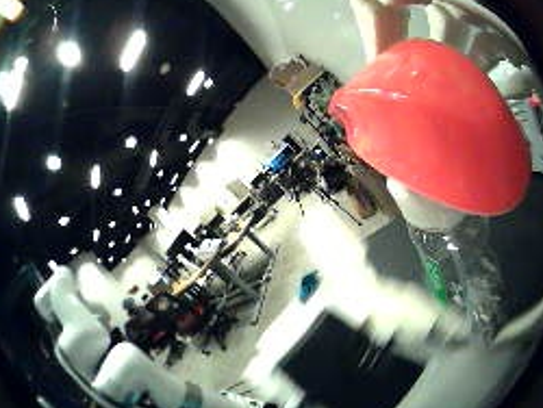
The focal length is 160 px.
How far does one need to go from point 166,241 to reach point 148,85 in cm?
562.2

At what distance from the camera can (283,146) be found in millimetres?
4887

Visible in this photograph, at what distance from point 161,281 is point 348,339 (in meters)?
2.694

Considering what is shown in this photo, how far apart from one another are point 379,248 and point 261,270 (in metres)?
2.334

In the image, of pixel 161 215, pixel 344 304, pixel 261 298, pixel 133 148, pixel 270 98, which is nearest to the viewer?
pixel 344 304

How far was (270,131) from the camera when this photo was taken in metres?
5.289

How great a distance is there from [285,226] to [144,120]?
3.975 m

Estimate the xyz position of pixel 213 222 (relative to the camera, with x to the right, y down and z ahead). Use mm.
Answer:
(-2004, 641, 5537)

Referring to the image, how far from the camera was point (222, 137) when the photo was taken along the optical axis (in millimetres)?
5771

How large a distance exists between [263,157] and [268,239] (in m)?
3.179

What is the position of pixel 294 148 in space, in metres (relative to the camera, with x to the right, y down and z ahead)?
(0.692, -1.678, 4.835)

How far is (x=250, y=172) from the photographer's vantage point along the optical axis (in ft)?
18.774

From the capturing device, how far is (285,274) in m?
1.931

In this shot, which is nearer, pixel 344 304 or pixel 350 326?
pixel 350 326

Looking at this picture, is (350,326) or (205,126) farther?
(205,126)

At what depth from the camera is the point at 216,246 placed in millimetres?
1736

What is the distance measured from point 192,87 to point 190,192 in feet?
13.556

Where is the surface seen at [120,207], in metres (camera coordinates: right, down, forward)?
(-4.785, 0.079, 4.029)

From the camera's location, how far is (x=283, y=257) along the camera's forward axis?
7.656 feet

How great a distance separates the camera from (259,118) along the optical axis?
5303 millimetres

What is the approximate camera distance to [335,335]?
219 millimetres

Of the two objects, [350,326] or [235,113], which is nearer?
[350,326]

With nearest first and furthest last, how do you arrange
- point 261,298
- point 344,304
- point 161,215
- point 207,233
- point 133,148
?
point 344,304, point 261,298, point 207,233, point 133,148, point 161,215
